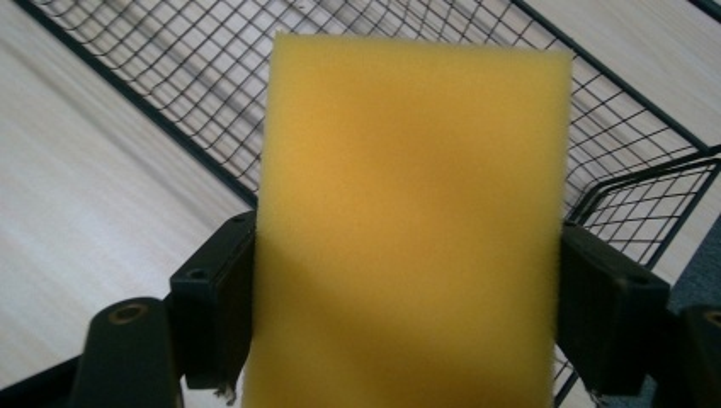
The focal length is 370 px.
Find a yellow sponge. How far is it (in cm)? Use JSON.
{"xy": [412, 221], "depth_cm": 7.9}
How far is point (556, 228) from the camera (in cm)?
8.1
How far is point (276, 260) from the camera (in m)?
0.08
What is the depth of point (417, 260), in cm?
7.9
